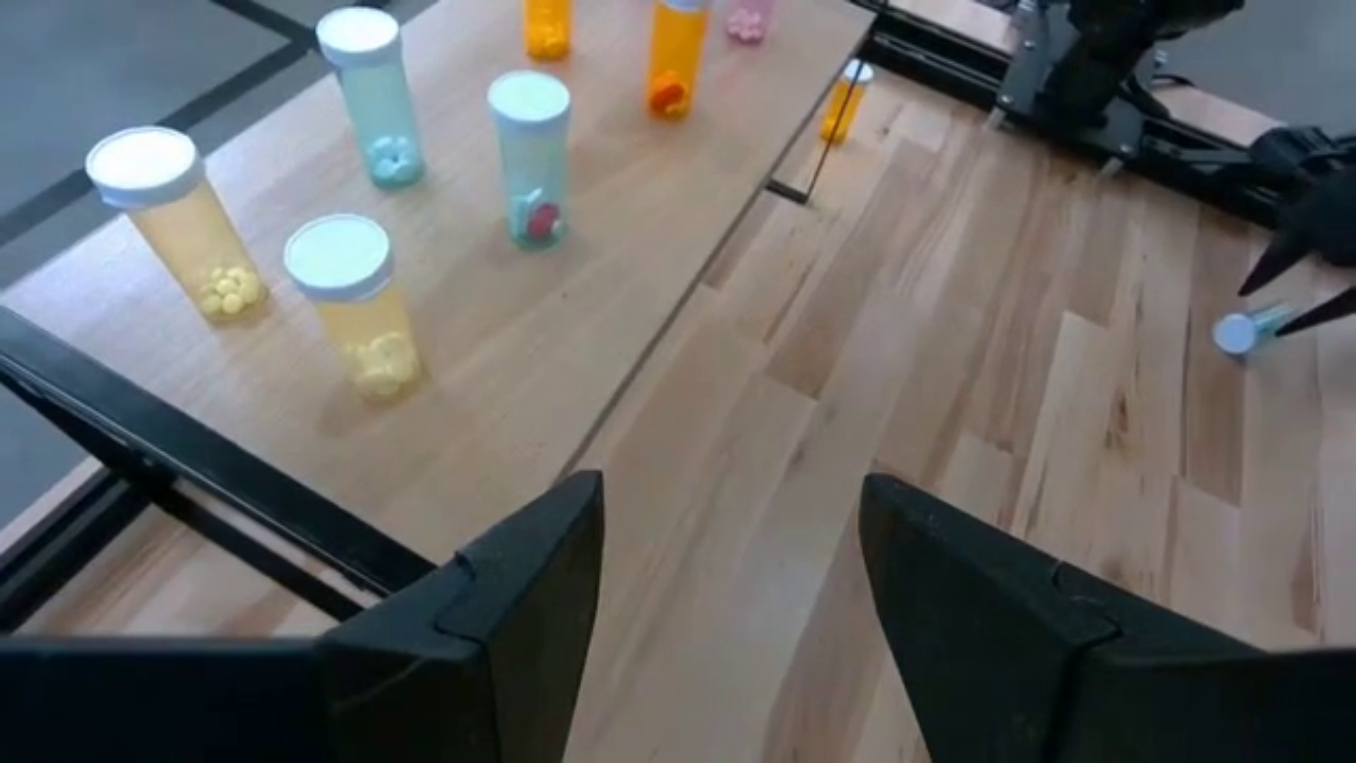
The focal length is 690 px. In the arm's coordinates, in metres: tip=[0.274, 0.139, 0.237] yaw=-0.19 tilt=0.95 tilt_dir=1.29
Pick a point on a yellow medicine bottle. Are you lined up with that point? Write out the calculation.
Yellow medicine bottle: at (335, 255)
Where the gripper would land, going straight down: (639, 733)
Gap right in the image ≈ -0.098 m
Gap up in the image ≈ 0.084 m
Image right, in the arm's axes = (cos(yaw), sin(yaw)) = (cos(-0.19), sin(-0.19)) = (0.982, -0.189)
Image up, in the arm's axes = (-sin(yaw), cos(yaw)) = (0.189, 0.982)
Move = gap right × image right + gap up × image up = -0.098 × (0.982, -0.189) + 0.084 × (0.189, 0.982) = (-0.080, 0.101) m
Target = tip + move = (0.274, 0.139) + (-0.080, 0.101) = (0.194, 0.240) m
Length of the move = √((-0.080)² + 0.101²) = 0.129 m
Lined up (within 0.02 m)? 0.129 ≥ 0.02, so no
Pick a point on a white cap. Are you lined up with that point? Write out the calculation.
White cap: at (143, 166)
Where the gripper would land, going straight down: (639, 733)
Gap right in the image ≈ -0.155 m
Gap up in the image ≈ 0.110 m
Image right, in the arm's axes = (cos(yaw), sin(yaw)) = (cos(-0.19), sin(-0.19)) = (0.982, -0.189)
Image up, in the arm's axes = (-sin(yaw), cos(yaw)) = (0.189, 0.982)
Move = gap right × image right + gap up × image up = -0.155 × (0.982, -0.189) + 0.110 × (0.189, 0.982) = (-0.131, 0.137) m
Target = tip + move = (0.274, 0.139) + (-0.131, 0.137) = (0.143, 0.276) m
Length of the move = √((-0.131)² + 0.137²) = 0.190 m
Lined up (within 0.02 m)? 0.190 ≥ 0.02, so no
